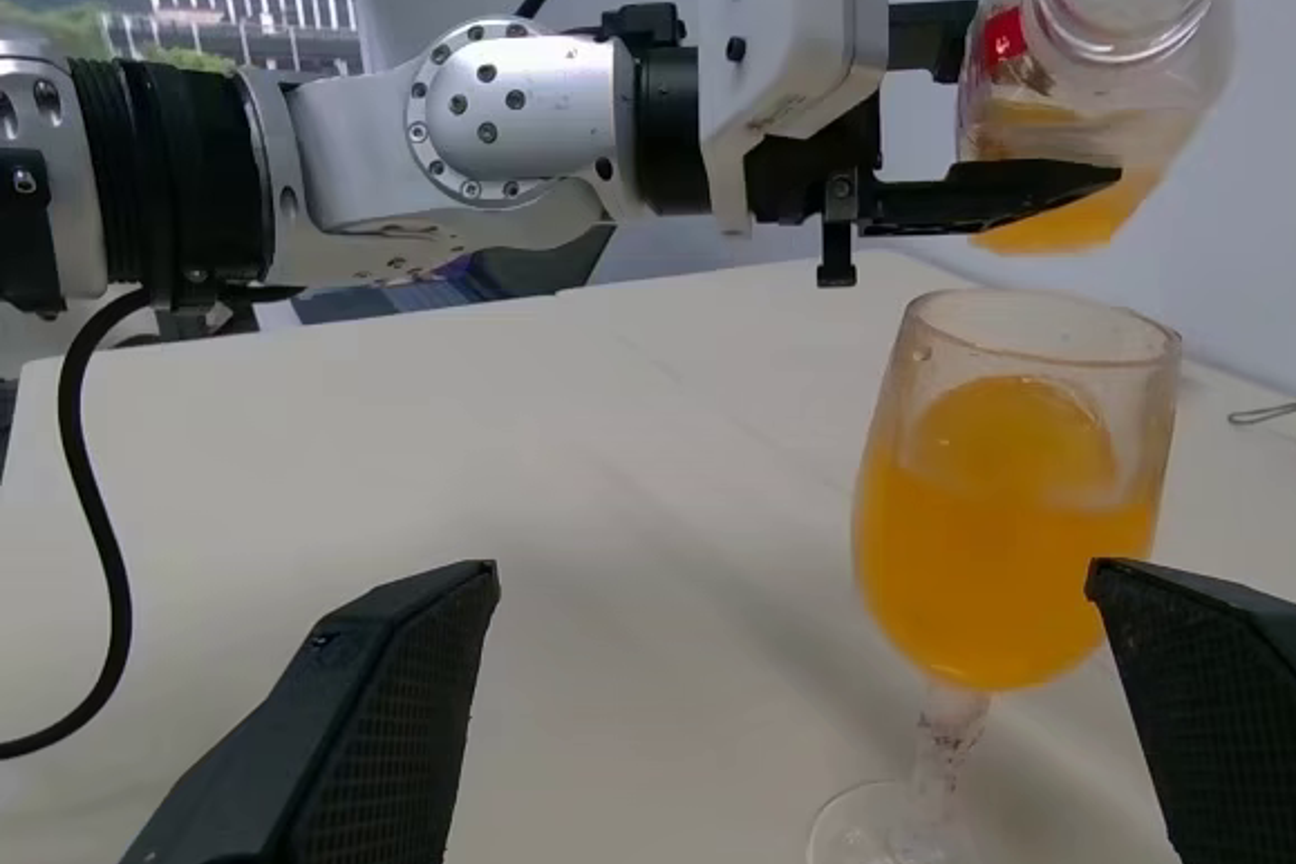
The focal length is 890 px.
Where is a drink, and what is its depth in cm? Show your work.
Pixel: (988, 513)
Opposite edges: (883, 628), (1109, 434)
Apparent size = √((1109 − 883)² + (628 − 434)²) = 298 px
Actual size ≈ 7.0 cm
Depth = focal length × actual size ÷ apparent size = 890 × 7.0 ÷ 298 = 20.9 cm
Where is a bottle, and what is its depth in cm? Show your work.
Pixel: (1097, 66)
Opposite edges: (961, 109), (1207, 109)
Apparent size = 1207 − 961 = 246 px
Actual size ≈ 5.8 cm
Depth = focal length × actual size ÷ apparent size = 890 × 5.8 ÷ 246 = 21.0 cm
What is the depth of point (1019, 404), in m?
0.186
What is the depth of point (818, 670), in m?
0.352
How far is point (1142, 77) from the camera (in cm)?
20.8
